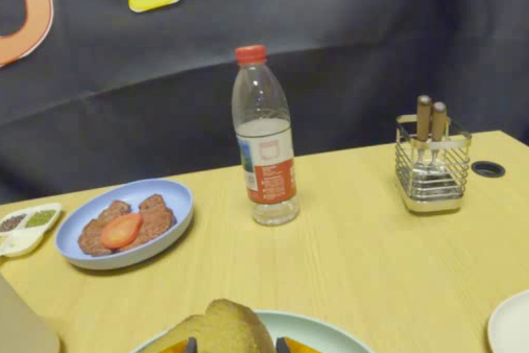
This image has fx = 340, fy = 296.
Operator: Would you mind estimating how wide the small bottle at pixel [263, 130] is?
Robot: 6.0 cm.
